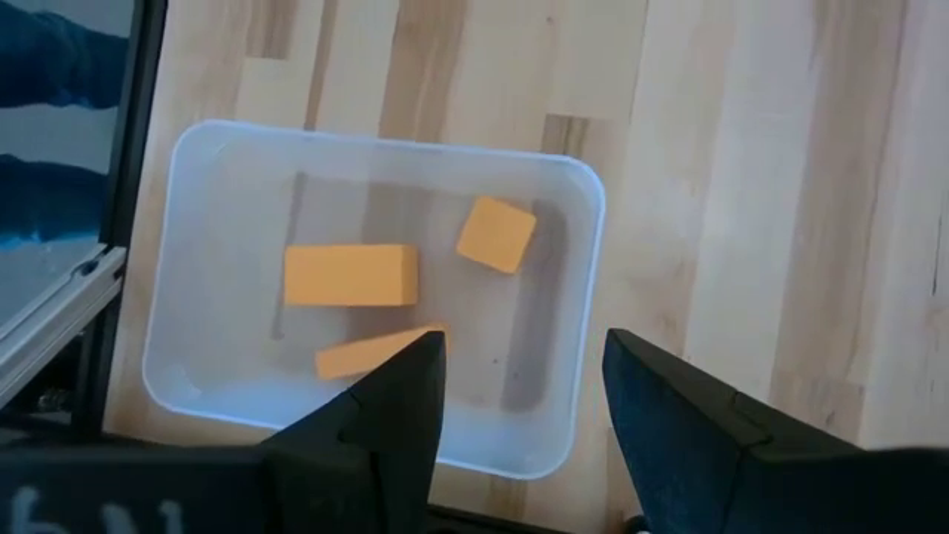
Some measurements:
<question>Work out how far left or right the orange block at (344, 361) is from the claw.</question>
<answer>The lateral offset of the orange block at (344, 361) from the gripper fingertips is 3.0 in to the left.</answer>
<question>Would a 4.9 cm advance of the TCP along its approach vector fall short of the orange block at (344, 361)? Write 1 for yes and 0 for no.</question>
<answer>1</answer>
